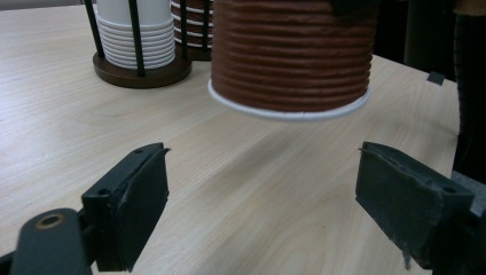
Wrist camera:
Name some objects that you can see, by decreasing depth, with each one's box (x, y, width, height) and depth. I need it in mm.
- dark wooden cup holder: [85, 0, 106, 88]; 268 mm
- white paper cup: [103, 42, 72, 14]; 263 mm
- white paper cup: [107, 53, 67, 13]; 262 mm
- white paper cup: [100, 33, 74, 16]; 261 mm
- white paper cup: [97, 21, 76, 16]; 256 mm
- white paper cup: [96, 14, 77, 18]; 254 mm
- white paper cup: [107, 54, 68, 16]; 253 mm
- white paper cup: [100, 29, 73, 15]; 250 mm
- white paper cup: [104, 46, 71, 18]; 249 mm
- white paper cup: [103, 44, 72, 13]; 248 mm
- white paper cup: [102, 39, 70, 15]; 245 mm

